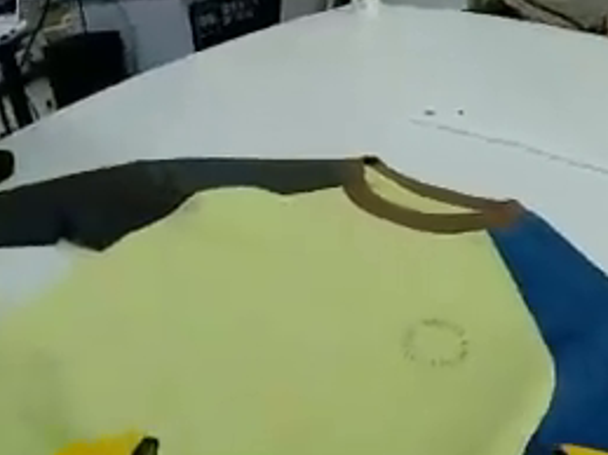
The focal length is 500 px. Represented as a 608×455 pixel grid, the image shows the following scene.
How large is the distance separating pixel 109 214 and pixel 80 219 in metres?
0.026

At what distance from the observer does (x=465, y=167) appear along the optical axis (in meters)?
0.407

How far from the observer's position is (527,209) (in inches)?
13.28

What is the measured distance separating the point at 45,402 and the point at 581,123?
21.29 inches

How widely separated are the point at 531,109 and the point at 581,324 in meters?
0.341

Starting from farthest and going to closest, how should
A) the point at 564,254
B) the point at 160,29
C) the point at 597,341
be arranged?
the point at 160,29 → the point at 564,254 → the point at 597,341

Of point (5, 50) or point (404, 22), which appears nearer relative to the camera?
point (5, 50)

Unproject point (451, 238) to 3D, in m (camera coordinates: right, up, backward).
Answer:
(0.098, -0.007, -0.319)

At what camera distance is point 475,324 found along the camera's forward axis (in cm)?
25.3

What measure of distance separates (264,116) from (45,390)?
14.96 inches

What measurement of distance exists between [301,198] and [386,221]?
0.230 ft

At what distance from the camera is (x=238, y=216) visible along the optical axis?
355 millimetres

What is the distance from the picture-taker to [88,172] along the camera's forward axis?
1.528 ft

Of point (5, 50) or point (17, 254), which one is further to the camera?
point (5, 50)

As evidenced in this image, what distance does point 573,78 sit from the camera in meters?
0.594

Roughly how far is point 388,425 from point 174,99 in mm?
523

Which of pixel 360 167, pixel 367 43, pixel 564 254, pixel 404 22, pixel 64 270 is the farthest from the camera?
pixel 404 22

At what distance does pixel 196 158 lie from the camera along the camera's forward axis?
1.509ft

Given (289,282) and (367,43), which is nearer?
(289,282)

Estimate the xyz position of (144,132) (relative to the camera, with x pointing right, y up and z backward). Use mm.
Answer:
(-181, 107, -535)

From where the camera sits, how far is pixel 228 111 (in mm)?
560

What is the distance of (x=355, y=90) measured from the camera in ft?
1.913

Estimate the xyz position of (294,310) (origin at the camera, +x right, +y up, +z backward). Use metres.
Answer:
(-0.005, -0.047, -0.276)
